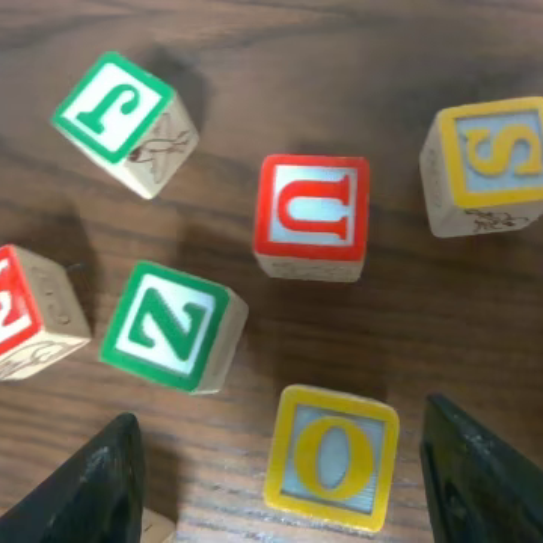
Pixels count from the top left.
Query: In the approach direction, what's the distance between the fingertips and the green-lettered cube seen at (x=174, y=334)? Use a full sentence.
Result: The fingertips would draw level with the green-lettered cube seen at (x=174, y=334) after a forward move of 4.1 cm.
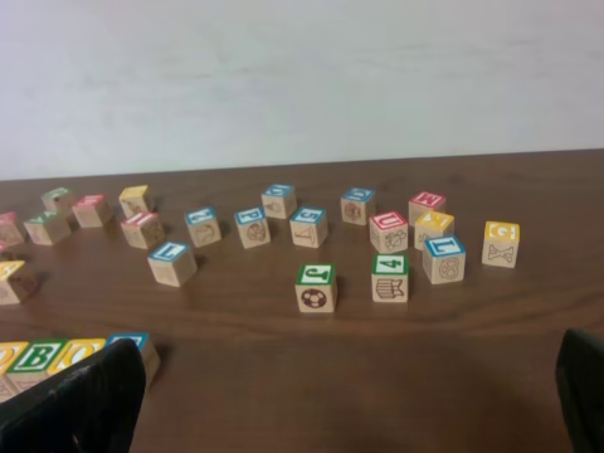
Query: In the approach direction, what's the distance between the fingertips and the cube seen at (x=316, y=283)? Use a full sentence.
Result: The fingertips would draw level with the cube seen at (x=316, y=283) after a forward move of 21.4 cm.
